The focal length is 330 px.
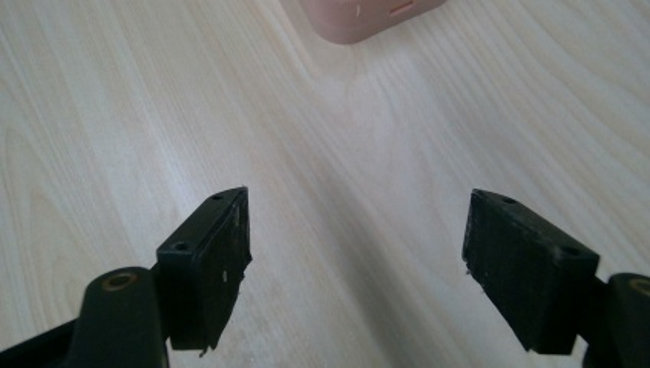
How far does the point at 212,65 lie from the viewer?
18.7 cm

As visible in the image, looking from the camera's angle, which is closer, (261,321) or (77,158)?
(261,321)

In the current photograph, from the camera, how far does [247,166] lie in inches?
6.86

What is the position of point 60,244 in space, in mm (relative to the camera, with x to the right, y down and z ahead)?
(-137, 32, 171)

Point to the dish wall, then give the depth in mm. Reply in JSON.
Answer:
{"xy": [361, 20], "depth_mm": 169}

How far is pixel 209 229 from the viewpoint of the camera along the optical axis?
0.073m

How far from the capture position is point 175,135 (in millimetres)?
180

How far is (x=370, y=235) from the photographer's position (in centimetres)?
16.4

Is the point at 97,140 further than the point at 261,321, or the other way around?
the point at 97,140

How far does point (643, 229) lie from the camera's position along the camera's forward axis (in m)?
0.157

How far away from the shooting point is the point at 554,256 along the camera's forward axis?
2.54 inches

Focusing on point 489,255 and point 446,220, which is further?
point 446,220

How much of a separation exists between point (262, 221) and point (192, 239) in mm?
100

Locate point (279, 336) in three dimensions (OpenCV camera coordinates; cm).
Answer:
(-2.1, 7.3, 15.8)

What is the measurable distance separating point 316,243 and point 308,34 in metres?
0.116

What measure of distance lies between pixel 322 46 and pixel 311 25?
15 millimetres

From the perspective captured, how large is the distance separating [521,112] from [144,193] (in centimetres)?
20.1

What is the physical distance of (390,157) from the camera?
17.1 cm
